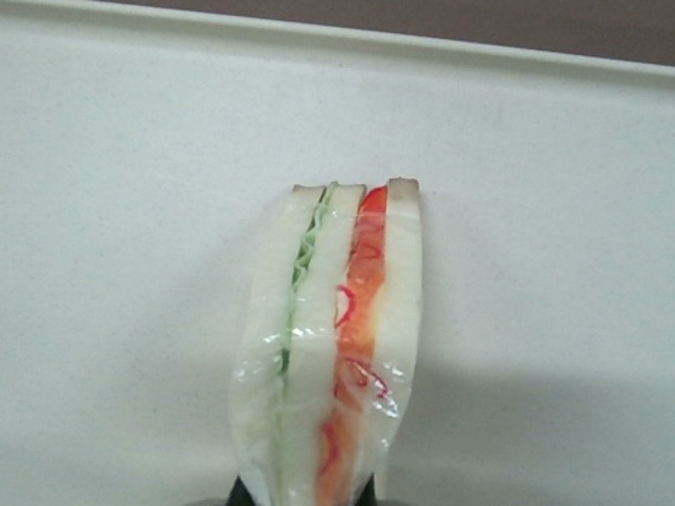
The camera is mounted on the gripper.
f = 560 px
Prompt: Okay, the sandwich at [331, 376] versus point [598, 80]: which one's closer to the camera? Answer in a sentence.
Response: Between the sandwich at [331, 376] and point [598, 80], the one closer to the camera is the sandwich at [331, 376].

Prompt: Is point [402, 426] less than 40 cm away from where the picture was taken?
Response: Yes.

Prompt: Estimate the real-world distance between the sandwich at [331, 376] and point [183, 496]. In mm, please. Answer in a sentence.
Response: The 3D distance between the sandwich at [331, 376] and point [183, 496] comes to 106 mm.

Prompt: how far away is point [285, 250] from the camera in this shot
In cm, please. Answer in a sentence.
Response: Looking through the camera, point [285, 250] is about 17.3 cm away.

